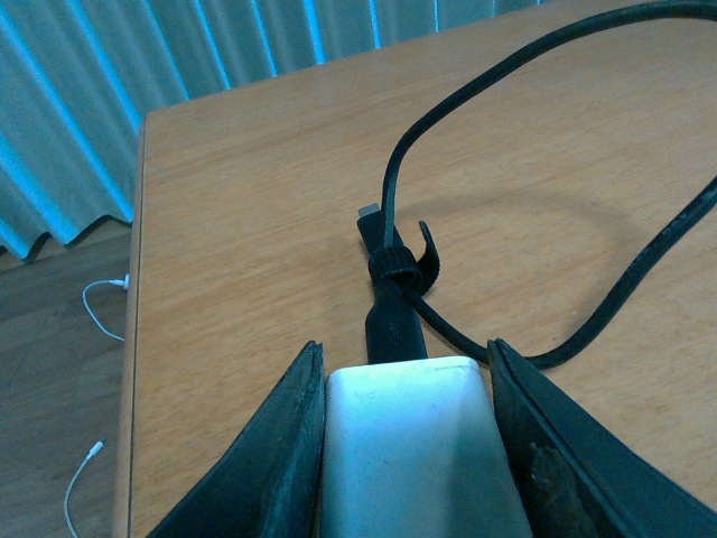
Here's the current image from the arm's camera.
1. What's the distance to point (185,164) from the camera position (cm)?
22.6 cm.
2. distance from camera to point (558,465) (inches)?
Depth: 2.6 in.
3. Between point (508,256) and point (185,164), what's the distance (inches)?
Looks like 6.6 in.
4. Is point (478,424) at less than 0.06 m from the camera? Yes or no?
no
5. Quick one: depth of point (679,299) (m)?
I'd estimate 0.118 m.
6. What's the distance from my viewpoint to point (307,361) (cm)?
That's 9.4 cm.
